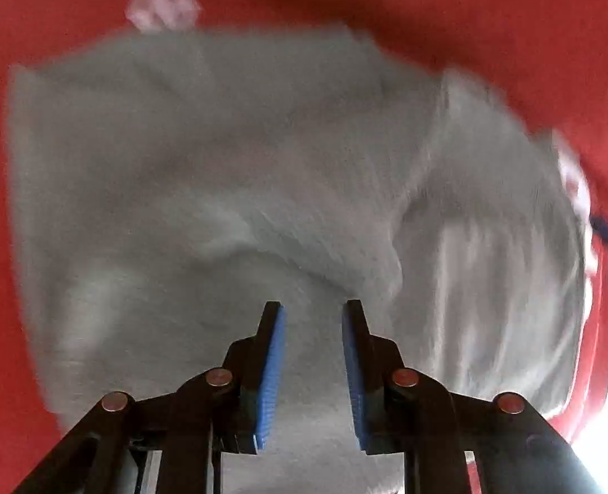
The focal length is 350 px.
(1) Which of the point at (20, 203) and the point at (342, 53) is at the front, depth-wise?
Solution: The point at (20, 203)
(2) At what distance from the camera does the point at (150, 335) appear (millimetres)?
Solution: Roughly 140 millimeters
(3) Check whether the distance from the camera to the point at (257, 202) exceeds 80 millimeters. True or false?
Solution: True
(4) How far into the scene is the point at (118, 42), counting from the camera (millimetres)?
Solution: Roughly 137 millimeters
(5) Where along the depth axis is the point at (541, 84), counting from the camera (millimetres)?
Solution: Roughly 208 millimeters
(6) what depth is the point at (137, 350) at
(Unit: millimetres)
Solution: Roughly 137 millimeters
